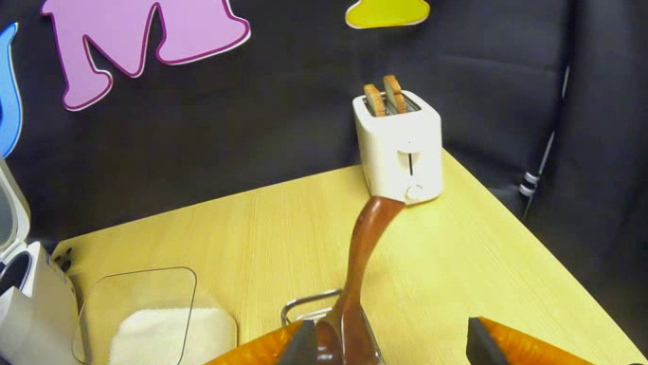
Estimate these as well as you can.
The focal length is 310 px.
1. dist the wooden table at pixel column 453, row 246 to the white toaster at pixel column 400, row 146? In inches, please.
7 inches
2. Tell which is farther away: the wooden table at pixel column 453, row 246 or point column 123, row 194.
point column 123, row 194
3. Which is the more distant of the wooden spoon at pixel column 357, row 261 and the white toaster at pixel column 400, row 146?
the white toaster
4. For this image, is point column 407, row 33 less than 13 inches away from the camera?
no
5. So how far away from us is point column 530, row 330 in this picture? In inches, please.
9 inches
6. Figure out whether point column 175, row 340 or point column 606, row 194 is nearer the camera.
point column 175, row 340
